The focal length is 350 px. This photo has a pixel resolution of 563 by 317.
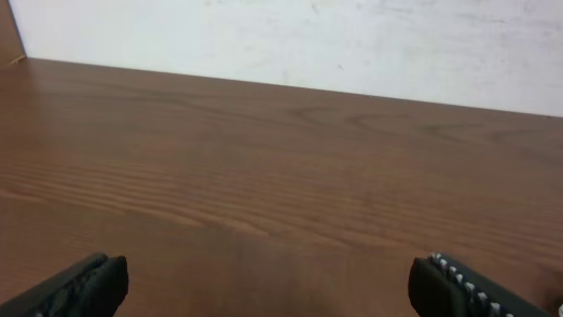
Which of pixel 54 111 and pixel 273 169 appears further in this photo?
pixel 54 111

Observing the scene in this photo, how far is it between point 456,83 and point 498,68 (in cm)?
6.3

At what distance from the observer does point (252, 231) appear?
1.060 ft

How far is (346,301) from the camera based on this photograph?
0.272 m

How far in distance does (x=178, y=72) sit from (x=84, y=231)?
374mm

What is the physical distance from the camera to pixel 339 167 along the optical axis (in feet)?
1.368

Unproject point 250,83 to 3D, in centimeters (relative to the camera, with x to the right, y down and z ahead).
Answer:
(-5.3, -12.9, 60.1)

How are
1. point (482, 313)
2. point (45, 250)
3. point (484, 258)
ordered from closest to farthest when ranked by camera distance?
point (482, 313) < point (45, 250) < point (484, 258)

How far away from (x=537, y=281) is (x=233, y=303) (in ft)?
0.838

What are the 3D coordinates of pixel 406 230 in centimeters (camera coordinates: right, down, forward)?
(11.9, 6.9, 34.1)

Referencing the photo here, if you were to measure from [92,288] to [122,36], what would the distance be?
603 millimetres

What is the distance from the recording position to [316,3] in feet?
1.737

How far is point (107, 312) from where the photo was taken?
0.297ft

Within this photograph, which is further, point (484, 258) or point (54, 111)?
point (54, 111)

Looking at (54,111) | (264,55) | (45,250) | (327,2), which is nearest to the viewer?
(45,250)

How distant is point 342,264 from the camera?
300mm

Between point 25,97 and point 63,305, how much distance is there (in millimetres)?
555

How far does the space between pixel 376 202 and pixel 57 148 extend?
0.370 m

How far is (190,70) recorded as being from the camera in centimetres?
60.7

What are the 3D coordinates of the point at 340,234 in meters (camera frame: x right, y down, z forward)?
(0.054, 0.070, 0.328)

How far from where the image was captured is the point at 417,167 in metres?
0.431

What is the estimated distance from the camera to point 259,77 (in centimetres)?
60.0
